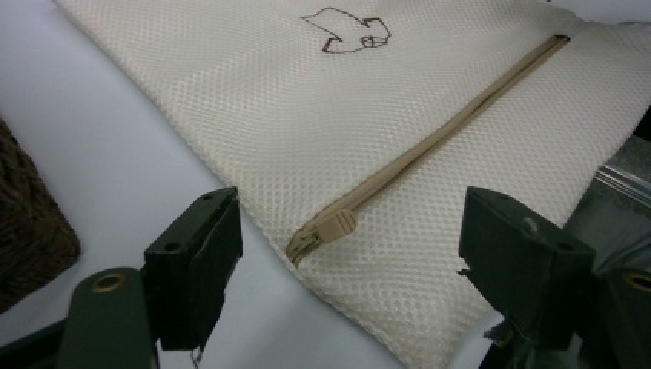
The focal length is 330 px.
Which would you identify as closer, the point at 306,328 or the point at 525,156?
the point at 306,328

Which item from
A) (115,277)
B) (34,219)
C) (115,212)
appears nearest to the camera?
(115,277)

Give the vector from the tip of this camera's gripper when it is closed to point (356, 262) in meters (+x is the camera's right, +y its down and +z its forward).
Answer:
(0.005, 0.028, 0.041)

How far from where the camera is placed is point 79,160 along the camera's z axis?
0.17 metres

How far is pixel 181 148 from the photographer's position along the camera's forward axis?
0.19m

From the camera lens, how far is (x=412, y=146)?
0.20 meters

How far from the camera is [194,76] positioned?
0.724 ft

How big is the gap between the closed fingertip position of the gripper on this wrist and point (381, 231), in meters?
0.06

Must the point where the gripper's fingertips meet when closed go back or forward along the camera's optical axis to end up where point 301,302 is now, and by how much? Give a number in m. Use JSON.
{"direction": "forward", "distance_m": 0.030}

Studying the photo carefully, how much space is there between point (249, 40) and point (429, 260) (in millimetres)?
198

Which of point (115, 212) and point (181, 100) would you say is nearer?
point (115, 212)

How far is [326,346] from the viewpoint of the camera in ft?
0.44

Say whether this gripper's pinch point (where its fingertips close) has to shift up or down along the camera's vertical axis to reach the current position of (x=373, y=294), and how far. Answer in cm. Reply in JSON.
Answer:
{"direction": "down", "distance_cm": 4.0}

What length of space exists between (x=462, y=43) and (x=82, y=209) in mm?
279

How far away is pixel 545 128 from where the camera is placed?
0.21 meters

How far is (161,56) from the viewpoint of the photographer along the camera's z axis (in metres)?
0.23

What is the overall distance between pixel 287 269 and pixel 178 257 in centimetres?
9.1

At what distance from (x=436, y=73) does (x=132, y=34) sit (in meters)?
0.22

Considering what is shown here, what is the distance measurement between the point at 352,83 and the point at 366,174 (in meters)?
0.08

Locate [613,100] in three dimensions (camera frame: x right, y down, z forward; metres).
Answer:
(0.206, -0.060, 0.236)

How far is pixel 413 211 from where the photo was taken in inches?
6.76

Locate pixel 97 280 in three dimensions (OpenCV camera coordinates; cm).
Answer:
(-4.4, 1.8, 6.4)

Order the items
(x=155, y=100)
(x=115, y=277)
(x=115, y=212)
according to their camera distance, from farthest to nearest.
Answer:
(x=155, y=100) > (x=115, y=212) > (x=115, y=277)

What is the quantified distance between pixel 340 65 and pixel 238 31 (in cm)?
8.3

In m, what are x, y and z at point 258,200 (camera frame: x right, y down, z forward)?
(-0.034, 0.008, 0.170)

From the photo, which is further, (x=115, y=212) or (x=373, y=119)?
(x=373, y=119)

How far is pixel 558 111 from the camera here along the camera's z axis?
225mm
